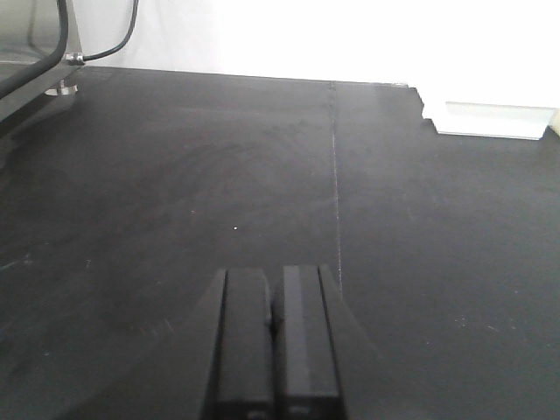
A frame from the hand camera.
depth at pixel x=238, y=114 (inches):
24.5
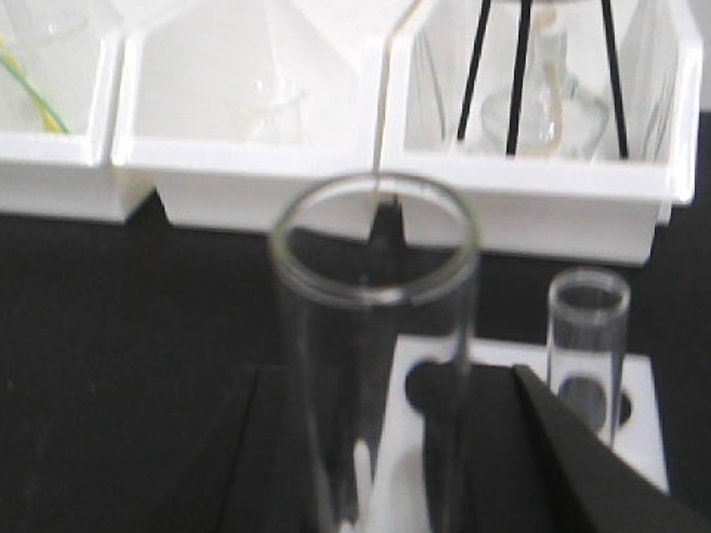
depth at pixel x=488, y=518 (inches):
3.3
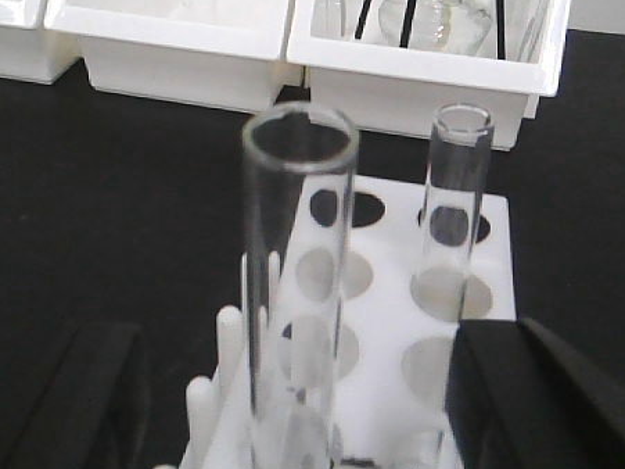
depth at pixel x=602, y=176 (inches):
16.2
